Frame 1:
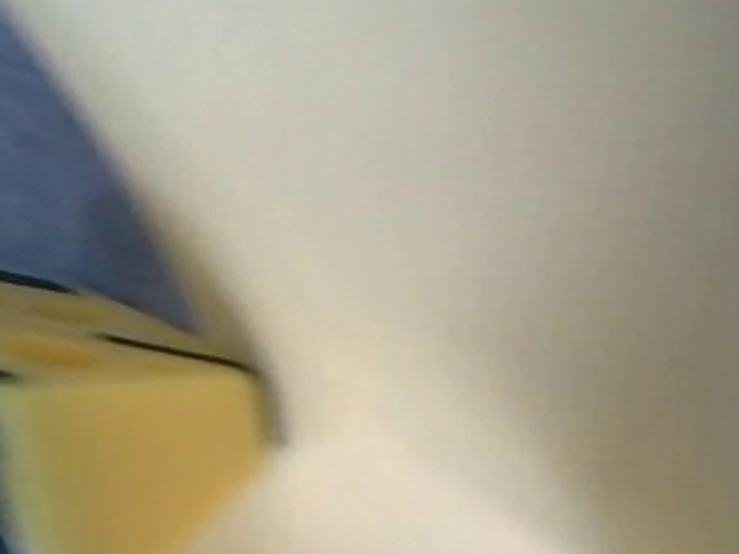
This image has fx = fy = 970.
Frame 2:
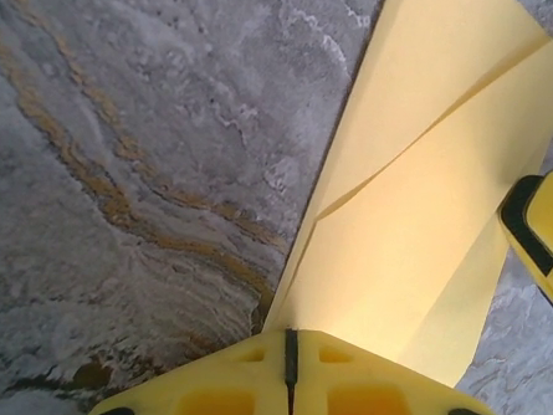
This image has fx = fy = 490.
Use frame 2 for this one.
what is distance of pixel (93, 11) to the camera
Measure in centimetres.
5.4 cm.
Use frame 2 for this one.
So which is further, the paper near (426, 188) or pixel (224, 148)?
The paper near (426, 188).
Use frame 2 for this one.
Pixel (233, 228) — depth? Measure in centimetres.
7.8 cm.
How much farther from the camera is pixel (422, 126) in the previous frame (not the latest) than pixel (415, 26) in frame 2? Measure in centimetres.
2.8 cm.
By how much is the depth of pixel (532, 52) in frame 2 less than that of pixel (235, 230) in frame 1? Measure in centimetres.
2.2 cm.
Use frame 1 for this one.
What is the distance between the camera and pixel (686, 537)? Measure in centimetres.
10.0 cm.
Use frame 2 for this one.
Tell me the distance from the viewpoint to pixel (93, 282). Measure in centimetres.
6.6 cm.
